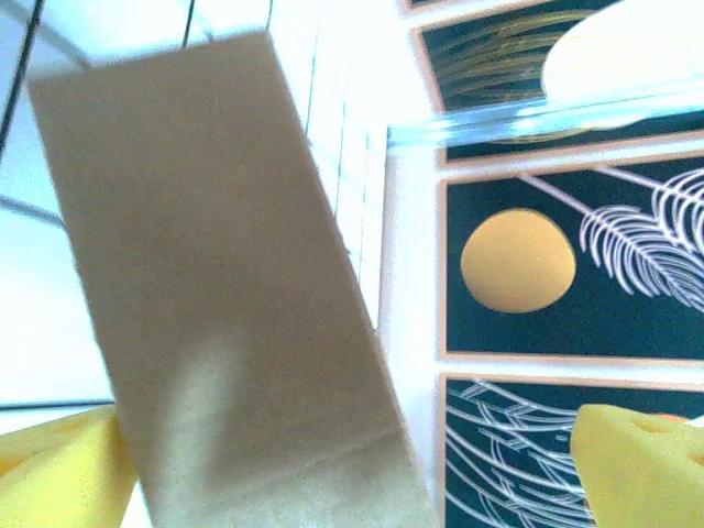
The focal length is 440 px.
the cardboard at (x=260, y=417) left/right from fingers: left 2 cm
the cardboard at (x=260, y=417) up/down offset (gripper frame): up 1 cm
